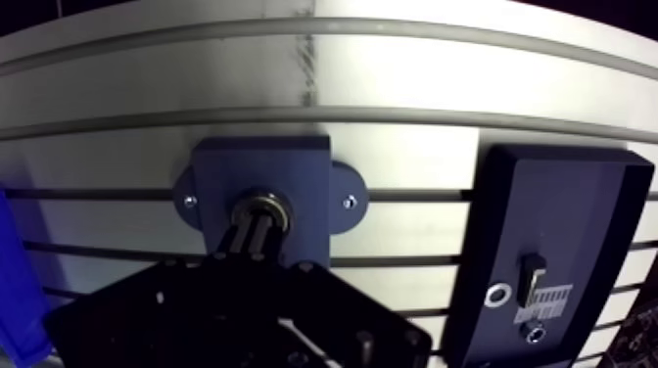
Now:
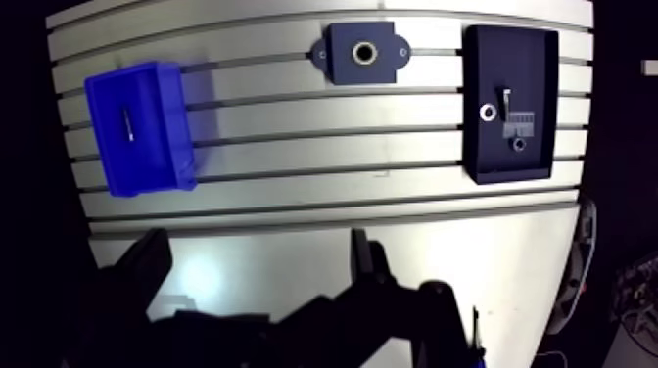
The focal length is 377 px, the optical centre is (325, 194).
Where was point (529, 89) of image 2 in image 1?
[575, 254]
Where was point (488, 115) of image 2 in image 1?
[496, 298]
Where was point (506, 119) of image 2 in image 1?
[526, 303]
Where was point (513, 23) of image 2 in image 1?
[578, 135]
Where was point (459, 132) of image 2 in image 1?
[441, 317]
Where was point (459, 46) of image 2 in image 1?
[468, 185]
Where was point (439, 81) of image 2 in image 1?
[417, 247]
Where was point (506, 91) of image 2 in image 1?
[539, 271]
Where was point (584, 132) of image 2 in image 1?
[635, 293]
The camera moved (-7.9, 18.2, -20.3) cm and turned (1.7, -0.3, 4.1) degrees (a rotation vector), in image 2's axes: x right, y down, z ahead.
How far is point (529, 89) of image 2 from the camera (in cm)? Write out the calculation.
Same point in image 1: (575, 254)
Lens distortion: too large to triangulate
Estimated depth ≈ 44.3 cm
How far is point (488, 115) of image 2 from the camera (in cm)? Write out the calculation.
Same point in image 1: (496, 298)
Lens distortion: too large to triangulate
Estimated depth ≈ 45.6 cm
